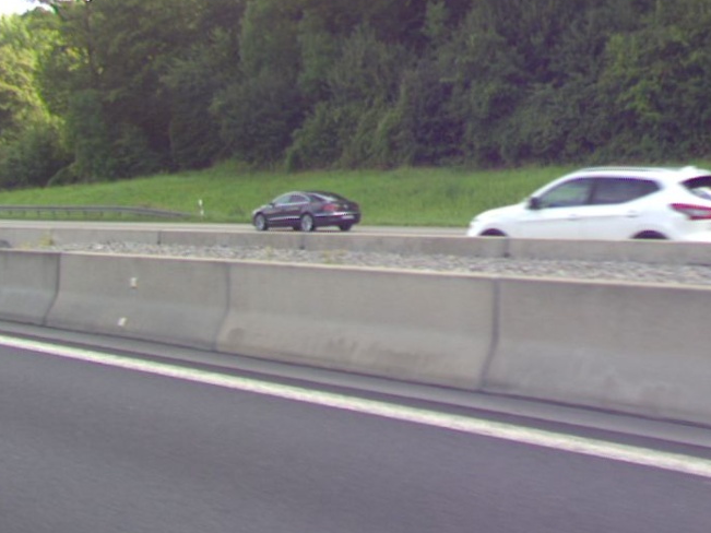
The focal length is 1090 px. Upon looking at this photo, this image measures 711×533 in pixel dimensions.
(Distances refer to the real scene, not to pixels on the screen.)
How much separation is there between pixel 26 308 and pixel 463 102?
4587cm

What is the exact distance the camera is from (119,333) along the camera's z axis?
1209 centimetres

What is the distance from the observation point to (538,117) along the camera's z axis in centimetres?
5317

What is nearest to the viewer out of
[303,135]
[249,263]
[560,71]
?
[249,263]

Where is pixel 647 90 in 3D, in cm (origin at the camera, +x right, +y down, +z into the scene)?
(1340, -787, 4847)

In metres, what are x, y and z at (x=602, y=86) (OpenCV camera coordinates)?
(11.78, -8.30, 50.65)

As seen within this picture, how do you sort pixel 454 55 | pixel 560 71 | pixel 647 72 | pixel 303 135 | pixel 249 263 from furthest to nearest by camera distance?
pixel 303 135 → pixel 454 55 → pixel 560 71 → pixel 647 72 → pixel 249 263

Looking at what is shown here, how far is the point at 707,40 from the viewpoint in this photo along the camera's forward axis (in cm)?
4706

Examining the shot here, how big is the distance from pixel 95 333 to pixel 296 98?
63.1 meters

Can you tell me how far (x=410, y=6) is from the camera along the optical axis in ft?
253

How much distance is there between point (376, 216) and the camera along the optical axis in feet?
115

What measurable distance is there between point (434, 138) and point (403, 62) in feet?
26.2

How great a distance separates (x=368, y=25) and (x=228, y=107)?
10993 mm

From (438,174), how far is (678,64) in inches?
590

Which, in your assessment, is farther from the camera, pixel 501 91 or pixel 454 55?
pixel 454 55

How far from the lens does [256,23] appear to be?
7901 centimetres

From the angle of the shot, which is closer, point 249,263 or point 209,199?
point 249,263

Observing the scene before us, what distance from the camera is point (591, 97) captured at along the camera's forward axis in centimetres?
5223

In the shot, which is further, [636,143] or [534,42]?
[534,42]

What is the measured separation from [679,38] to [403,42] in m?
32.3

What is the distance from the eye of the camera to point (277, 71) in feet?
261

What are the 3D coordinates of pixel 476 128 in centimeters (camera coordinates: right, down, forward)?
(646, -712, 5716)

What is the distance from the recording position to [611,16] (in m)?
51.3
